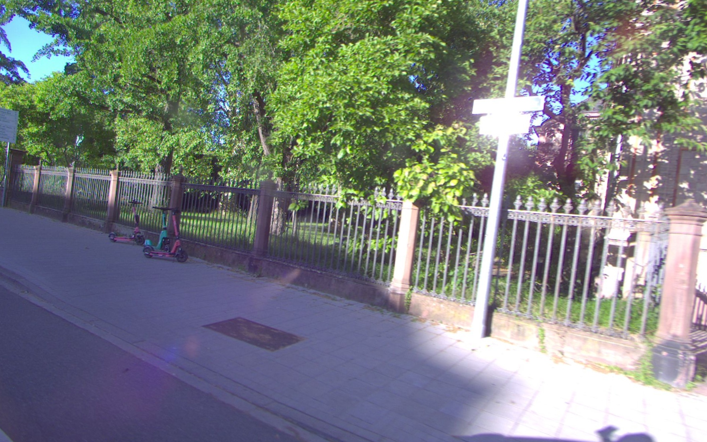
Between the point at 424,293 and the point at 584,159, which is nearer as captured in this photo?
the point at 424,293

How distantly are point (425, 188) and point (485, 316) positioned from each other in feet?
6.68

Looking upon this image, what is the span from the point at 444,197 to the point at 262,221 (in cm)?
442

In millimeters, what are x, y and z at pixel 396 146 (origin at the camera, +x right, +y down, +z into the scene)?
(698, -1179, 6479)

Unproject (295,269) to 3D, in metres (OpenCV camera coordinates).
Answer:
(-1.21, 0.96, 8.14)

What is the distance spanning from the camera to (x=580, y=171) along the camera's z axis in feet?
30.1

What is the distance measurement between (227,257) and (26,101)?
1907 centimetres

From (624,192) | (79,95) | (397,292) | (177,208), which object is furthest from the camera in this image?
(79,95)

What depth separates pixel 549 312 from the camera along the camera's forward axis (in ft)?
19.4

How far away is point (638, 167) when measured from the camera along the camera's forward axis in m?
8.99

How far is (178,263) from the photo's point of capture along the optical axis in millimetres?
9124

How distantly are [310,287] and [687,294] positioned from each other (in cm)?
581

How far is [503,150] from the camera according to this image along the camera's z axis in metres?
5.70

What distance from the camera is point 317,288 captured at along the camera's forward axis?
7.75m

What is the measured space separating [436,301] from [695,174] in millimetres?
6846

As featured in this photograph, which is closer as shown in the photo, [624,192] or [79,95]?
[624,192]

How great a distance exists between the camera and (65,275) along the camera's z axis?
6808 mm

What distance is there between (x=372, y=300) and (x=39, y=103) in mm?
22328

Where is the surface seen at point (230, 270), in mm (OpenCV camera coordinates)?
(-2786, 1081, 8928)

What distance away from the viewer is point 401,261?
6.67m

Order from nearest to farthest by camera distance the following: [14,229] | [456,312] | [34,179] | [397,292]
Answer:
[456,312]
[397,292]
[14,229]
[34,179]

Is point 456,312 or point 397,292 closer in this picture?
point 456,312

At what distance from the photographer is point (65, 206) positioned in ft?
49.8
